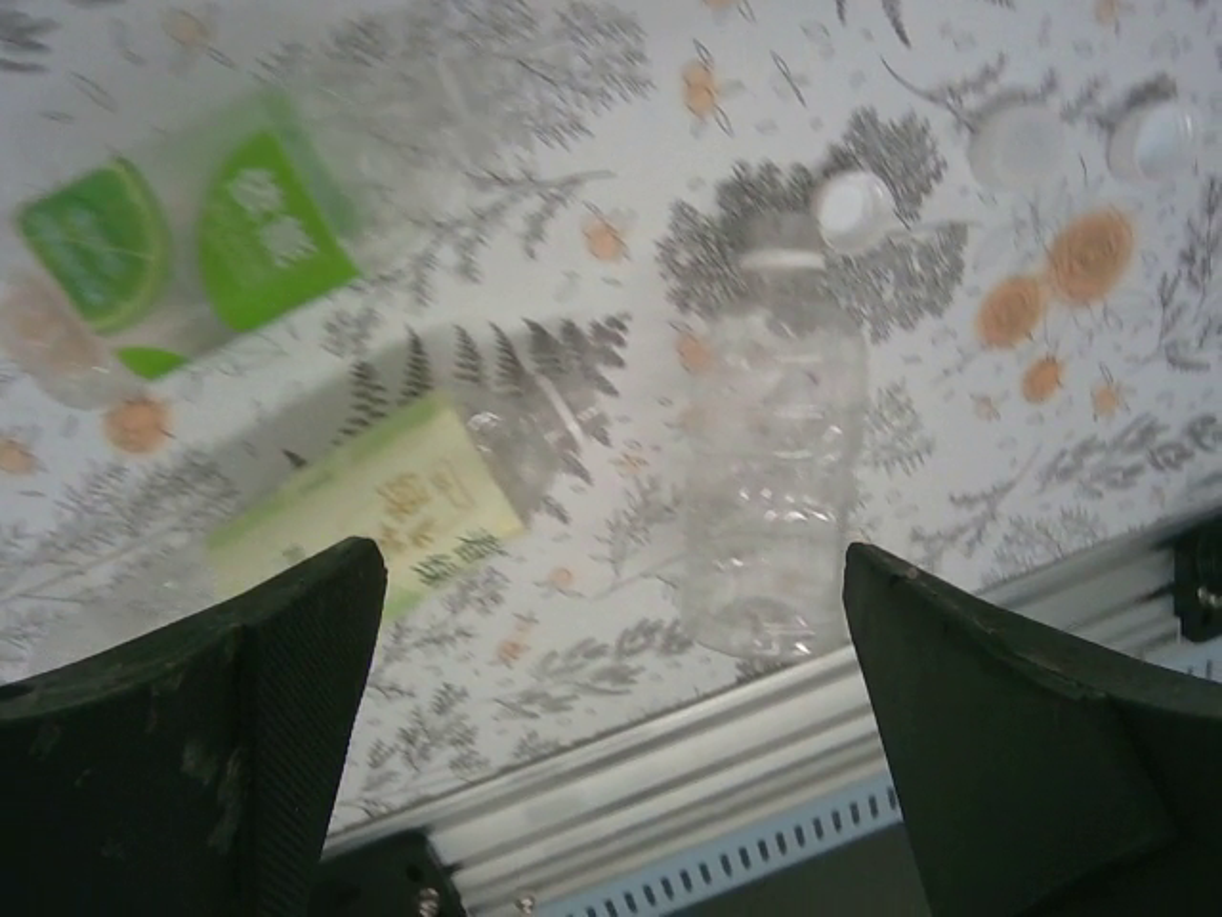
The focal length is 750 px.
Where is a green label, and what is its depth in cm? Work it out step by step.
Position in the image: (273, 256)
Opposite edges: (201, 268), (314, 200)
Apparent size = √((314 − 201)² + (268 − 200)²) = 132 px
Physical size ≈ 3.6 cm
Distance = focal length × physical size / apparent size = 750 × 3.6 / 132 = 20.5 cm
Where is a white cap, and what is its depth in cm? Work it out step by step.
Position in the image: (1016, 151)
Opposite edges: (1016, 104), (1016, 190)
Apparent size = 190 − 104 = 86 px
Physical size ≈ 3.2 cm
Distance = focal length × physical size / apparent size = 750 × 3.2 / 86 = 27.9 cm
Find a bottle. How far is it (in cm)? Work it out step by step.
Position in the image: (778, 405)
Opposite edges: (758, 658), (794, 214)
Apparent size = √((794 − 758)² + (658 − 214)²) = 445 px
Physical size ≈ 20.2 cm
Distance = focal length × physical size / apparent size = 750 × 20.2 / 445 = 34.0 cm
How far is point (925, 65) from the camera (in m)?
0.279
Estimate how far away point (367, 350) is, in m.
0.277
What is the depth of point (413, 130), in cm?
25.5
